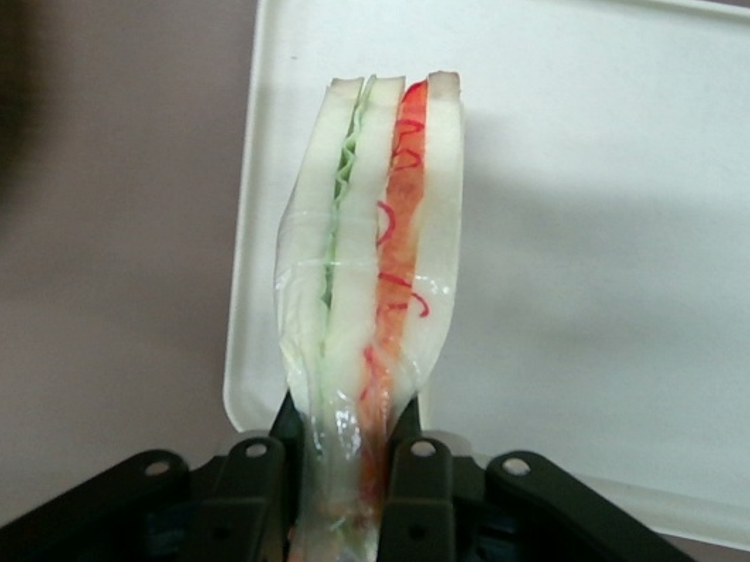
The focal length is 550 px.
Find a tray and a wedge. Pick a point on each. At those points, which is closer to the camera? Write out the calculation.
Tray: at (647, 238), depth ≈ 26.9 cm
Wedge: at (372, 293), depth ≈ 13.8 cm
Depths: 13.8 < 26.9
Closer to the camera: wedge
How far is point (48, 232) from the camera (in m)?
0.301
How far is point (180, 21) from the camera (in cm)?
26.5
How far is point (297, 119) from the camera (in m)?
0.271
